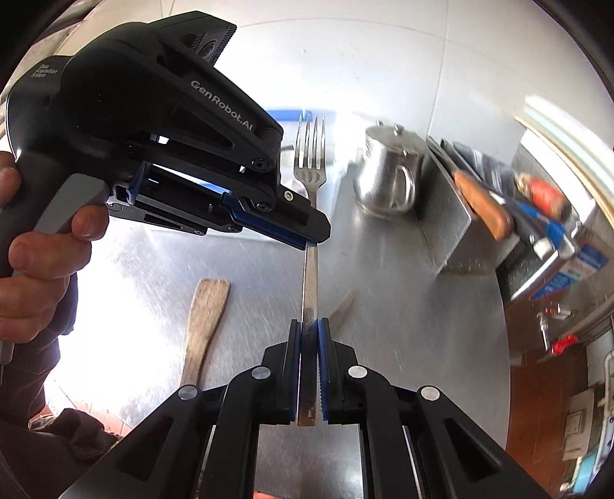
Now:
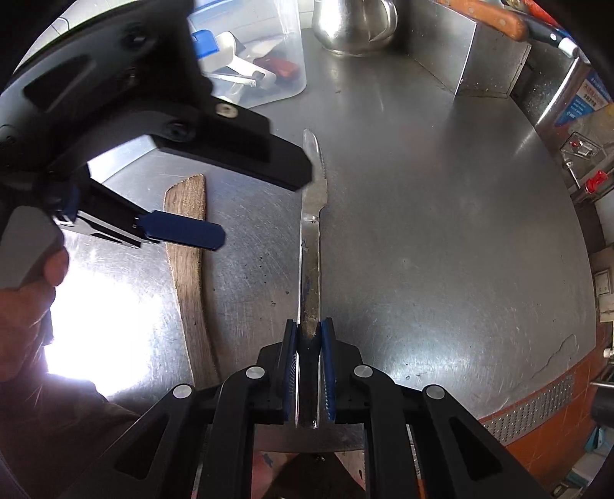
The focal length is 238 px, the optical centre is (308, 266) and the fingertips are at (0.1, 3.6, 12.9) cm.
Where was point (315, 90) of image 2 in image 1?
[338, 232]
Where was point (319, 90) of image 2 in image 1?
[342, 233]
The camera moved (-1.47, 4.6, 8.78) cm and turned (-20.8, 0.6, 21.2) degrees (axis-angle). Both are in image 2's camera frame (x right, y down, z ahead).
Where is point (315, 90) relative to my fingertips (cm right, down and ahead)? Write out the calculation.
Match in image 1: (338, 232)
Lens distortion: too large to triangulate
Depth ≈ 20.5 cm
Right of the camera ≈ 0.7 cm
Down from the camera ≈ -19.1 cm
Offset = (right, down, depth) - fingertips = (0.7, -19.1, 20.5) - (0.1, 3.6, 12.9) = (0.6, -22.7, 7.6) cm
Would the fingertips close on that exact spot? no
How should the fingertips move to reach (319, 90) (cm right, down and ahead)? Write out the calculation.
Match in image 1: (342, 233)
Lens distortion: too large to triangulate
Depth ≈ 20.4 cm
Right of the camera ≈ 1.1 cm
Down from the camera ≈ -19.1 cm
Offset = (right, down, depth) - fingertips = (1.1, -19.1, 20.4) - (0.1, 3.6, 12.9) = (1.0, -22.7, 7.5) cm
Would the fingertips close on that exact spot? no
